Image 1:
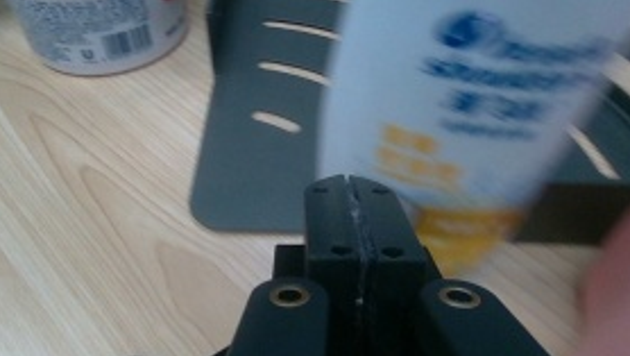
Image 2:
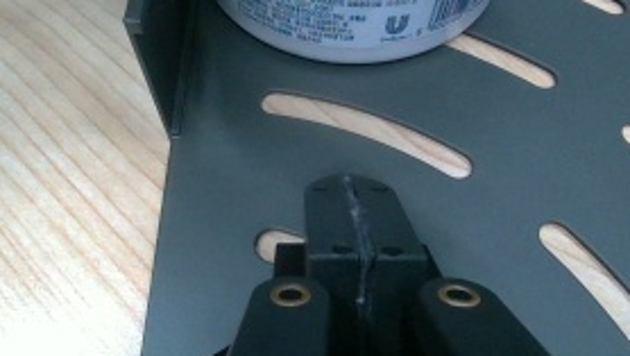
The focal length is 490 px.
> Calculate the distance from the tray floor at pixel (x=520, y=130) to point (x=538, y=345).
0.084 meters.
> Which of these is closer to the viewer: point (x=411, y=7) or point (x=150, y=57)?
Point (x=150, y=57).
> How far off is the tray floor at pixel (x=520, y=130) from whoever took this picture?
0.131 meters.
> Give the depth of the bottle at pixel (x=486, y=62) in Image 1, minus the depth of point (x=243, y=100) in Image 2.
-0.032 meters.
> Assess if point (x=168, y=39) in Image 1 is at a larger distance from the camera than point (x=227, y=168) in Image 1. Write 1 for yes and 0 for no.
1
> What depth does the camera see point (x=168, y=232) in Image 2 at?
0.107 meters.
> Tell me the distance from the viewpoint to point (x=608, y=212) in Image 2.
0.120 meters.
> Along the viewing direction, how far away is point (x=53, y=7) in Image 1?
0.233 meters.
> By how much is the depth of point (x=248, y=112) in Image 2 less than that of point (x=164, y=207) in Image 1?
0.086 meters.
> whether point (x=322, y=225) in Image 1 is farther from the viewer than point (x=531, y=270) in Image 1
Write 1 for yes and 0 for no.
0
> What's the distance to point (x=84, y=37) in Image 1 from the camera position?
0.245 meters.
